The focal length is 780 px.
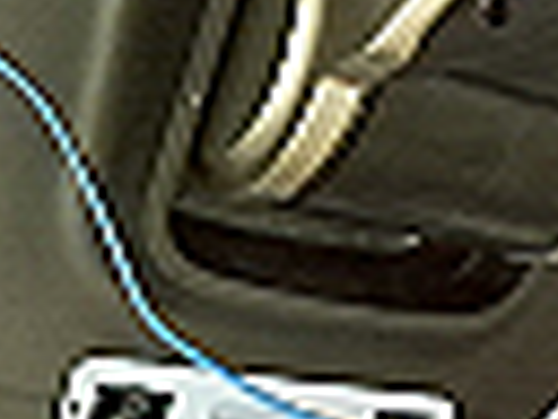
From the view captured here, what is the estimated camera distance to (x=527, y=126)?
309 mm

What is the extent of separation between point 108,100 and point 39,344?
0.117 meters

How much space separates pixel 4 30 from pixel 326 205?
146 millimetres

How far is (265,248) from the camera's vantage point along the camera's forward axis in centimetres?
40.5

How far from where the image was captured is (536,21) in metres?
0.227

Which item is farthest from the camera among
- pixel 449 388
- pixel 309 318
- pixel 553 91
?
pixel 449 388

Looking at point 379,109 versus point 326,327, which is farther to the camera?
point 326,327

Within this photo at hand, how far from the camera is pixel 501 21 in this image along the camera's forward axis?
23.4cm

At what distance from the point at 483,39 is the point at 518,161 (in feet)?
0.296

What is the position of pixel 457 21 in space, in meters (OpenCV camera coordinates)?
(0.050, -0.054, 0.240)

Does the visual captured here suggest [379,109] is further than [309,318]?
No

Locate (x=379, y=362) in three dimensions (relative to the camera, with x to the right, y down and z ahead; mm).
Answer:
(52, 82, 430)

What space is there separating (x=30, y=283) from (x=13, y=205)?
0.038 metres

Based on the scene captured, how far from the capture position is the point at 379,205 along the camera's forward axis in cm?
31.6

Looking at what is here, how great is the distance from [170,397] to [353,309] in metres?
0.098

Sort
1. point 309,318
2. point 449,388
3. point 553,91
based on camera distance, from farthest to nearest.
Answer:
1. point 449,388
2. point 309,318
3. point 553,91

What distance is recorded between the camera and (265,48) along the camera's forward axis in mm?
289

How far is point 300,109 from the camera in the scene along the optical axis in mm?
275

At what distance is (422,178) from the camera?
308mm

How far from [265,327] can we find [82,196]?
11.8 cm

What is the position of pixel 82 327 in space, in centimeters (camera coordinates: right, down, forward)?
(-9.2, 5.5, 35.5)

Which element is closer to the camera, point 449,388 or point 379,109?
point 379,109

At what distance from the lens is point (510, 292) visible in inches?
16.58
